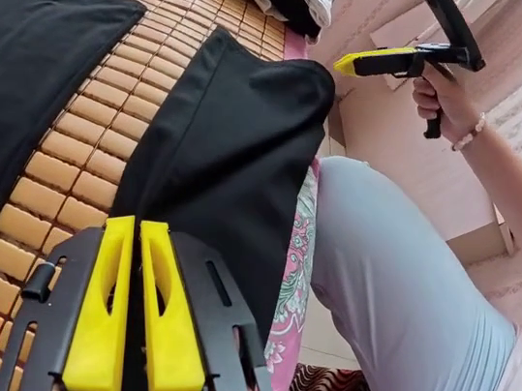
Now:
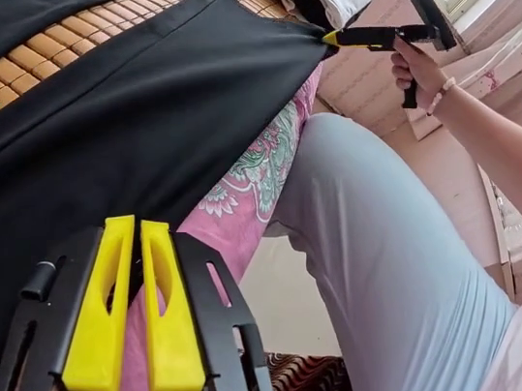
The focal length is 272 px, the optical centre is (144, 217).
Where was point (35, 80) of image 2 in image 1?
hidden
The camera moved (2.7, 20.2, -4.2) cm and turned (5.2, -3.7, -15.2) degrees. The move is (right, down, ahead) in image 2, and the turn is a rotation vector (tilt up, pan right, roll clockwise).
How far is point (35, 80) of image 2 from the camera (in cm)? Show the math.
Same point in image 1: hidden, so can't triangulate
Depth ≈ 24.4 cm
